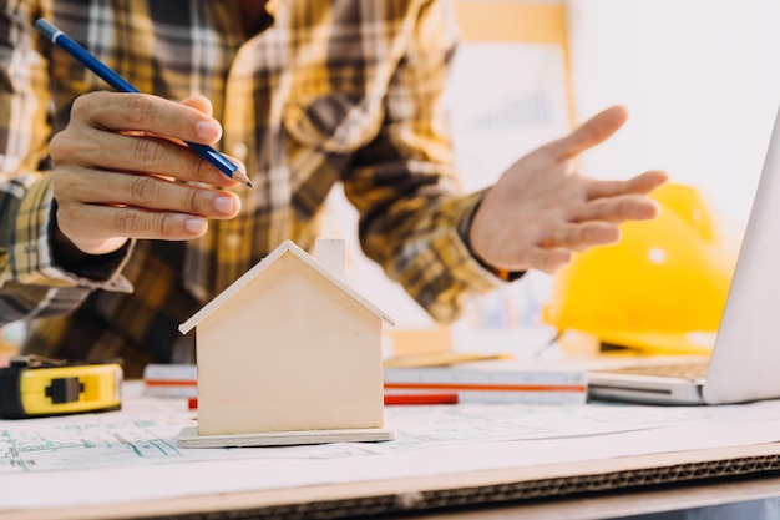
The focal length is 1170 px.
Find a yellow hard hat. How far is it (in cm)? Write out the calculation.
Pixel: (652, 281)
Edge pixels: (560, 328), (732, 241)
Size in the image = sqrt((732 - 560)^2 + (328 - 241)^2) = 193 px
Actual size ≈ 20.1 cm
Distance = focal length * actual size / size in the image = 1170 * 20.1 / 193 = 121.8 cm
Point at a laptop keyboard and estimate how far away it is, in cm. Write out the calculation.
Pixel: (668, 370)
Edge pixels: (609, 370), (705, 370)
Size in the image = 705 - 609 = 96 px
Actual size ≈ 6.5 cm
Distance = focal length * actual size / size in the image = 1170 * 6.5 / 96 = 79.2 cm
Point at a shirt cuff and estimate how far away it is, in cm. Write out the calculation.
Pixel: (45, 255)
Edge pixels: (18, 217), (131, 291)
Size in the image = sqrt((131 - 18)^2 + (291 - 217)^2) = 135 px
Actual size ≈ 9.1 cm
Distance = focal length * actual size / size in the image = 1170 * 9.1 / 135 = 78.9 cm
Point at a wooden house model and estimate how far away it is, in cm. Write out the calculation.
Pixel: (289, 349)
Edge pixels: (180, 439), (369, 302)
Size in the image = sqrt((369 - 180)^2 + (439 - 302)^2) = 233 px
Actual size ≈ 12.2 cm
Distance = focal length * actual size / size in the image = 1170 * 12.2 / 233 = 61.3 cm
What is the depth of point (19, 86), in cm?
100.4
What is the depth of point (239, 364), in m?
0.607
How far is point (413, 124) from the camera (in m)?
1.281
